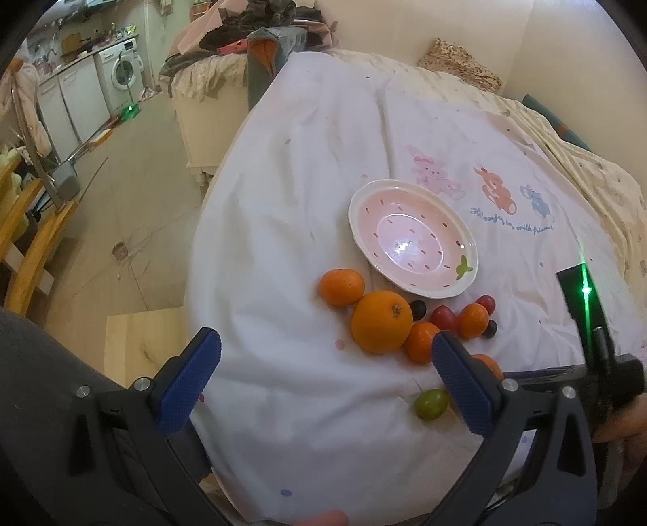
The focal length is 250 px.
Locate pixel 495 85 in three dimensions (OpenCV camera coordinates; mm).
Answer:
(1237, -1261, 1148)

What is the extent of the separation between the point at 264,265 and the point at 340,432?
17.8 centimetres

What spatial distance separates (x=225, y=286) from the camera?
0.247 meters

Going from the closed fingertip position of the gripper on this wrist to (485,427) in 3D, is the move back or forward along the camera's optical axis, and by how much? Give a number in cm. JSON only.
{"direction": "back", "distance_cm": 7.7}

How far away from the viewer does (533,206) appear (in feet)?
1.437

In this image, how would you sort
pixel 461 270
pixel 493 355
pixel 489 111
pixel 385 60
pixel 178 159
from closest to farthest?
pixel 493 355 → pixel 461 270 → pixel 489 111 → pixel 385 60 → pixel 178 159

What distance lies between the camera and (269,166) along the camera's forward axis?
34.4 cm

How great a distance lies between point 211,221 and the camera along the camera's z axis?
31.5cm

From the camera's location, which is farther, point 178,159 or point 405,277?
point 178,159

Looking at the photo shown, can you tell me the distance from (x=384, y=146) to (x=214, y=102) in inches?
24.62

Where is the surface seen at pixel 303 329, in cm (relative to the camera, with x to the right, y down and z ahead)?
(-2.1, 6.6, 23.1)

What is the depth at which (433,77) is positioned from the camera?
890 millimetres

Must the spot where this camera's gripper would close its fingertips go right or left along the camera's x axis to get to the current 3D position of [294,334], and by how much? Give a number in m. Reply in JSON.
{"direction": "left", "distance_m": 0.029}

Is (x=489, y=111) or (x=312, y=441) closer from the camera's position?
(x=312, y=441)

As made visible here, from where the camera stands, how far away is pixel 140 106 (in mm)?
1615

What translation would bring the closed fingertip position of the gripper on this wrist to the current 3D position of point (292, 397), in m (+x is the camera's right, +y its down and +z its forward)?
(-0.028, 0.084, 0.061)

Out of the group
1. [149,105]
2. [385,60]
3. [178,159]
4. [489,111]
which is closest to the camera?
[489,111]

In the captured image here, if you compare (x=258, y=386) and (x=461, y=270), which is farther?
(x=461, y=270)

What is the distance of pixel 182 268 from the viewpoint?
79.9 centimetres

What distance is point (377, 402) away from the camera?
0.645 feet

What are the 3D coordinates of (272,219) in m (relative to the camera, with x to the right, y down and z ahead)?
(-0.062, -0.048, 0.286)

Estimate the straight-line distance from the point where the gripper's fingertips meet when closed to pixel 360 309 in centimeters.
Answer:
10.3

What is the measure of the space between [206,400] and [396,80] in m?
0.996

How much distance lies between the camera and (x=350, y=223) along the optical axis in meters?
0.297

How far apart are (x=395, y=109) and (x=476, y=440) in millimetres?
687

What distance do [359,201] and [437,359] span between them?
263mm

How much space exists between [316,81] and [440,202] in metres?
0.402
